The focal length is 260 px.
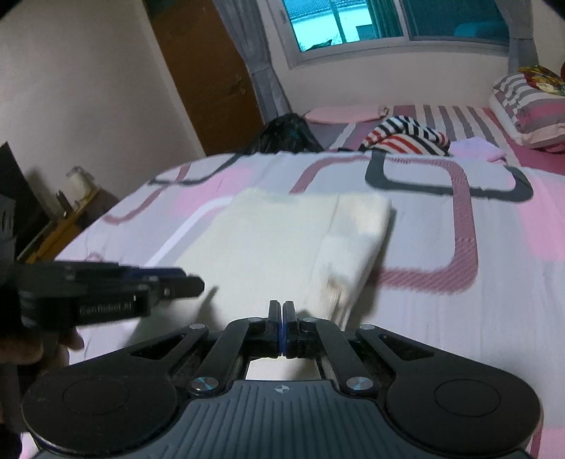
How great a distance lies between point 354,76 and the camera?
1.504 meters

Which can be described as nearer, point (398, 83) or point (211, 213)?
point (211, 213)

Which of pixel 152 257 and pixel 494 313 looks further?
pixel 152 257

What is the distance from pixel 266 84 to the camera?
167.1 cm

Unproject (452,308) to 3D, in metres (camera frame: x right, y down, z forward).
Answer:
(0.124, 0.047, 0.158)

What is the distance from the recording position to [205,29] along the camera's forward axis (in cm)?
158.6

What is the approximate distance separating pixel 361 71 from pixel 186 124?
175.5 centimetres

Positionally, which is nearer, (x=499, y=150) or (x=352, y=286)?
(x=352, y=286)

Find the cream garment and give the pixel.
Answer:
(283, 240)

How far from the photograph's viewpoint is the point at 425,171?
303 millimetres

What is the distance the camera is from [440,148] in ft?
2.147

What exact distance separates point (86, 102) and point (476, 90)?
9.489 ft

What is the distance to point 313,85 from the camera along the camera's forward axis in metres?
1.666

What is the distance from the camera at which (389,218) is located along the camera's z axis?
0.232 meters

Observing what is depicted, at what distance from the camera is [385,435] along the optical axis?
0.038m

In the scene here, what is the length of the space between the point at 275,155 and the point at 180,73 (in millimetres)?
2269

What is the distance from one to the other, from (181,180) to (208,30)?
78.71 inches

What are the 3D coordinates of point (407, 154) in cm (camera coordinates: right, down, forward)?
(18.9, -13.7, 35.0)
